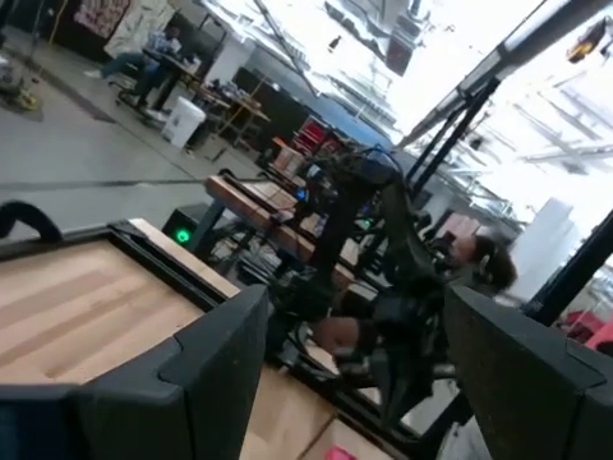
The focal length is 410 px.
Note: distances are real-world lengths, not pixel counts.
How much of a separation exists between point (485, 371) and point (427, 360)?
438 millimetres

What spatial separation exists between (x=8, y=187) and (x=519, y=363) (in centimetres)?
308.3

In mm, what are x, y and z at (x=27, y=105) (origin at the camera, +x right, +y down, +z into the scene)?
(-2453, -1096, 3732)

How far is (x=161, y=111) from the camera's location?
582.0 centimetres

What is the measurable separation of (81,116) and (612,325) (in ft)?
17.80

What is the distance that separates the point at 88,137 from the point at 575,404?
15.561 feet

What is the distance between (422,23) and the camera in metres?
4.18

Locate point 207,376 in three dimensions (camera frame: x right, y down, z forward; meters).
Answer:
(-0.015, 0.023, 0.065)

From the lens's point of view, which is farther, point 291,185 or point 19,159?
point 19,159

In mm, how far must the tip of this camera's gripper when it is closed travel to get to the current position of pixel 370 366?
433

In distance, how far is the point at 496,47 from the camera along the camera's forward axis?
2.66 meters

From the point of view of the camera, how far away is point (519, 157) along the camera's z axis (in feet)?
15.90

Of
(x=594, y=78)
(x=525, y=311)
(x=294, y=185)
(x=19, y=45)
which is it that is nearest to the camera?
(x=525, y=311)

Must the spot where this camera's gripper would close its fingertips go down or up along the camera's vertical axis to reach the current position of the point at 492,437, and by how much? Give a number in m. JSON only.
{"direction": "down", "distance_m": 0.022}

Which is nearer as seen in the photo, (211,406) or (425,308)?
(211,406)

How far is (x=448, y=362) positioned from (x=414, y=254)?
0.17m

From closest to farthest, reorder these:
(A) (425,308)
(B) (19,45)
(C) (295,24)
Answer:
(A) (425,308) < (B) (19,45) < (C) (295,24)

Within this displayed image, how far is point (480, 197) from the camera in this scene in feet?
16.71

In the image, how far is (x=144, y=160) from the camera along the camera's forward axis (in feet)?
15.09

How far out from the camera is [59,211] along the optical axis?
265.5 cm

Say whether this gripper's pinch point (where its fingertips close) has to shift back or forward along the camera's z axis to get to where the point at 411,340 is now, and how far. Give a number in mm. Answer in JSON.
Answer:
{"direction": "forward", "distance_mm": 396}

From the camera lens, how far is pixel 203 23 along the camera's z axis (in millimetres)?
5484

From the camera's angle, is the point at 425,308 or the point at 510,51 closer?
the point at 425,308

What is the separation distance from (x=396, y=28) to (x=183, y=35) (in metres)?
2.78

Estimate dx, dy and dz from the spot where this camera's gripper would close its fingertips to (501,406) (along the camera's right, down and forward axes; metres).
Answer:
(0.023, 0.015, -0.030)

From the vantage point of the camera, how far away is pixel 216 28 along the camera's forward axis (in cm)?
548.2

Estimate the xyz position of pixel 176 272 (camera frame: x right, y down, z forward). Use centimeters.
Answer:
(-25.2, 8.4, 81.8)
